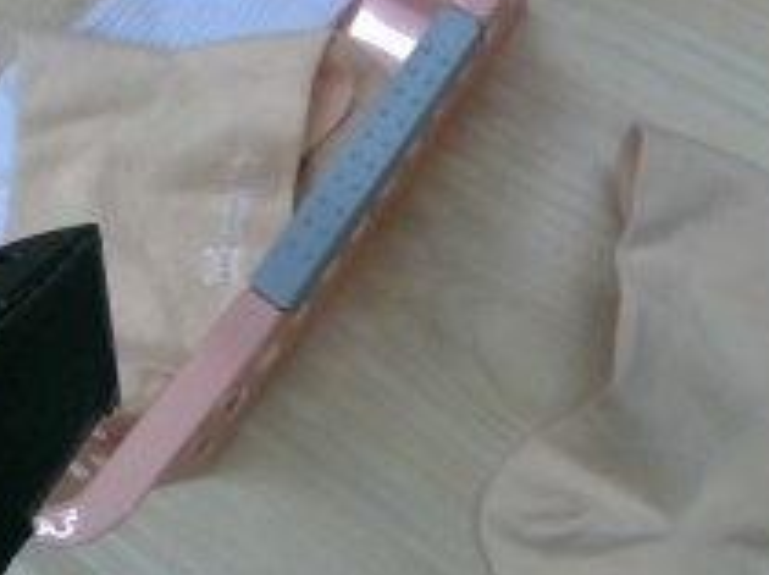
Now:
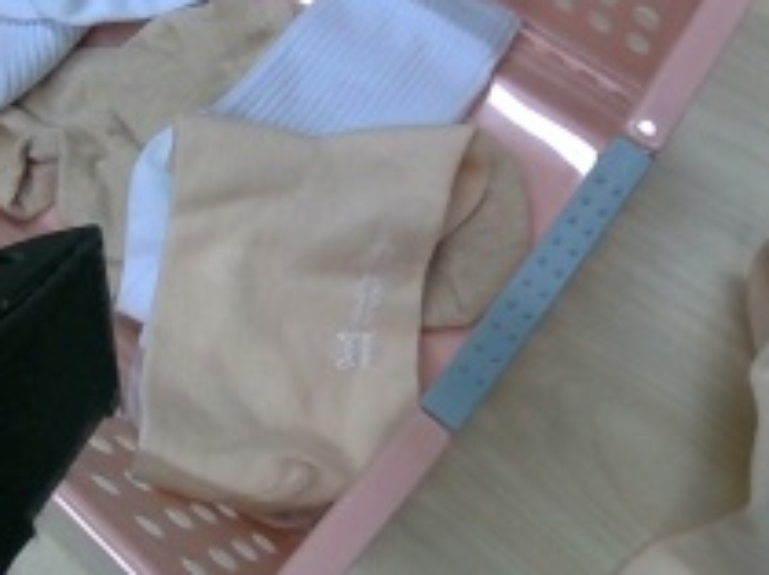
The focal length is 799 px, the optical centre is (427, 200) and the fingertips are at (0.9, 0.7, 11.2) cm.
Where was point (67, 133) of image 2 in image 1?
out of view
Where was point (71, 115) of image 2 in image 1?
out of view
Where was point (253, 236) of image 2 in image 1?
[108, 154]
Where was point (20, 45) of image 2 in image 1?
out of view
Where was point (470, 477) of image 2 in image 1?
[349, 385]
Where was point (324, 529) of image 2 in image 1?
[148, 418]
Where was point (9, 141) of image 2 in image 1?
out of view
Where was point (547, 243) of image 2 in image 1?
[373, 116]
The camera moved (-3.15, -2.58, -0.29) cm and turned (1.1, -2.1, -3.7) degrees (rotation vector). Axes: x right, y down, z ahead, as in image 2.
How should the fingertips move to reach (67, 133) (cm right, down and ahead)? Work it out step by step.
Same point in image 1: out of view, so can't triangulate
Depth by eye ≈ 27.5 cm
Right of the camera = (x − centre x) × depth ÷ focal length = (67 − 427) × 27.5 ÷ 799 = -12.4 cm
Down from the camera = (y − centre y) × depth ÷ focal length = (133 − 200) × 27.5 ÷ 799 = -2.3 cm
Offset = (right, down, depth) − fingertips = (-12.4, -2.3, 27.5) − (0.9, 0.7, 11.2) = (-13.3, -3.0, 16.3) cm
Between the fingers? no
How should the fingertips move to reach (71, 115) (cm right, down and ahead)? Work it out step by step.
Same point in image 1: out of view, so can't triangulate
Depth by eye ≈ 29.1 cm
Right of the camera = (x − centre x) × depth ÷ focal length = (71 − 427) × 29.1 ÷ 799 = -13.0 cm
Down from the camera = (y − centre y) × depth ÷ focal length = (115 − 200) × 29.1 ÷ 799 = -3.1 cm
Offset = (right, down, depth) − fingertips = (-13.0, -3.1, 29.1) − (0.9, 0.7, 11.2) = (-13.9, -3.8, 17.9) cm
Between the fingers? no
